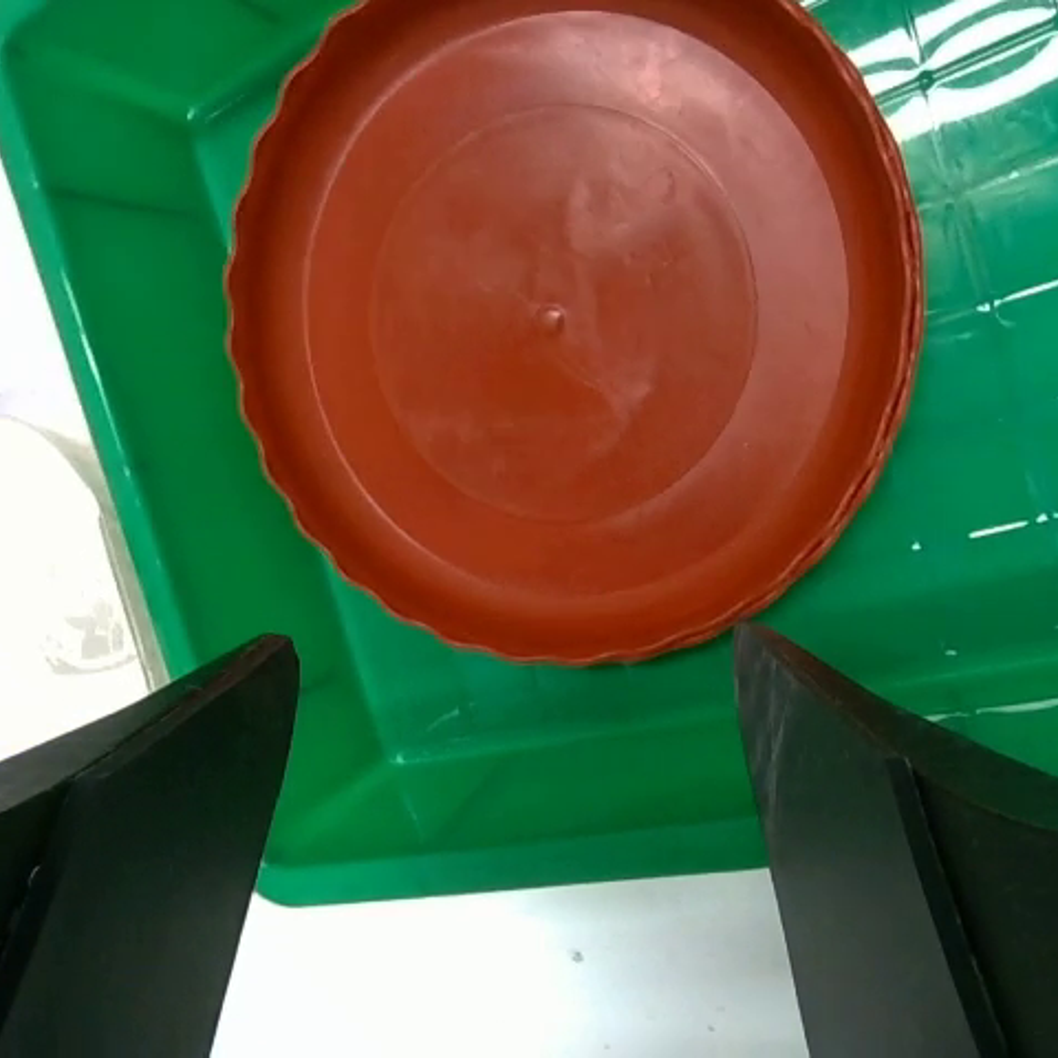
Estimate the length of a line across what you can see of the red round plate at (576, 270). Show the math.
True size ≈ 16.8 cm
Opposite edges: (232, 331), (918, 331)
Size in pixels = 918 - 232 = 686 px
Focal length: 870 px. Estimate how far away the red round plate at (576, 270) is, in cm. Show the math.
Depth = focal length · true size / size in pixels = 870 · 16.8 / 686 = 21.3 cm
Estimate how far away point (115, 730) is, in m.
0.099
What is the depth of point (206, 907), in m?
0.108
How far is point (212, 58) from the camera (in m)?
0.244
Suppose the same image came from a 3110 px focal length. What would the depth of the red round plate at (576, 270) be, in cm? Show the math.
Depth = focal length · true size / size in pixels = 3110 · 16.8 / 686 = 76.2 cm
